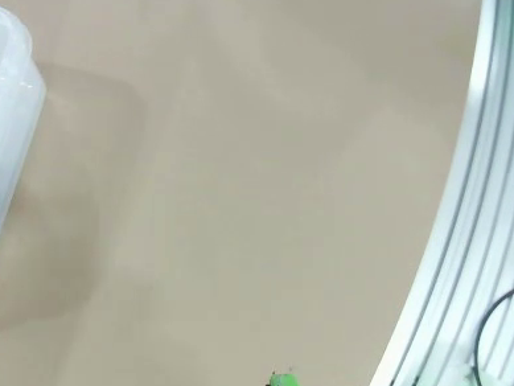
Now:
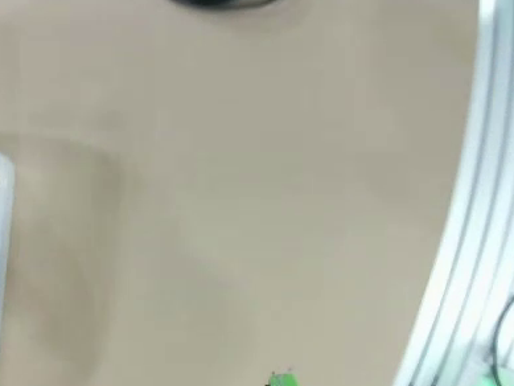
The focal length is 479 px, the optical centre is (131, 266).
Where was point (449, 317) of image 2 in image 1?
[433, 316]
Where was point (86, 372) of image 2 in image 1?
[79, 297]
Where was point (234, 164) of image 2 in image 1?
[256, 113]
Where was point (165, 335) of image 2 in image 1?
[169, 264]
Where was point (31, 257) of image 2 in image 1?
[44, 175]
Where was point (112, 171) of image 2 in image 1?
[141, 105]
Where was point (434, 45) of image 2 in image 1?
[437, 46]
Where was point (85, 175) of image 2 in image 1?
[114, 105]
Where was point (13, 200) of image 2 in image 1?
[38, 121]
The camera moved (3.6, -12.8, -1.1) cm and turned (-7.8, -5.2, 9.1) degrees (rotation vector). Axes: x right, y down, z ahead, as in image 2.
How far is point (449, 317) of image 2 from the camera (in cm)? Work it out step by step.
Match in image 1: (433, 316)
Lens distortion: too large to triangulate
Estimated depth ≈ 47.6 cm
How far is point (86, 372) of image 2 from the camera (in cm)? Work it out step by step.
Match in image 1: (79, 297)
Lens distortion: small
With the camera's turn undone = (79, 297) rotated by (7.8, 5.2, -9.1) degrees = (123, 236)
Disparity in y = 236 − 372 = -136 px
Pixels from centre = 236 − 266 = -30 px
Depth = (focal length × move down − pixels from centre × move ahead) ÷ disparity = (479 × (-12.8) − (-30) × (-1.1)) ÷ (-136) = (-6131.2 − 33) ÷ (-136) = -6164.2 ÷ (-136) = 45.3 cm
